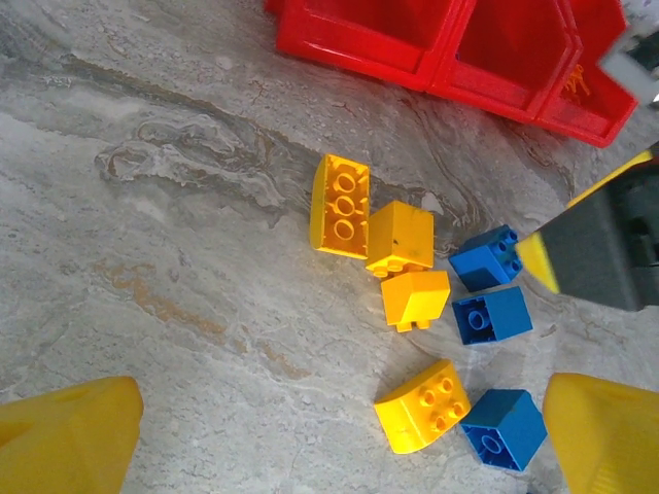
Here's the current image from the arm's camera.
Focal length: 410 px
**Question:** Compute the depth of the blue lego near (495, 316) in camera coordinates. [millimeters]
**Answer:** Approx. 269mm

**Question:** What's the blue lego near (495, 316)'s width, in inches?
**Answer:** Approx. 1.2in

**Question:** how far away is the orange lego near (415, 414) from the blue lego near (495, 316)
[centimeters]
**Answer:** Approx. 8.7cm

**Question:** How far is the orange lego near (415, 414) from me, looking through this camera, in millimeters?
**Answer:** Approx. 232mm

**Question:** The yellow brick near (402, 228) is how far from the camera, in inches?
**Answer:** Approx. 9.9in

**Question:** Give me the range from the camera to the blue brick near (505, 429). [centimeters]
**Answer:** Approx. 24.5cm

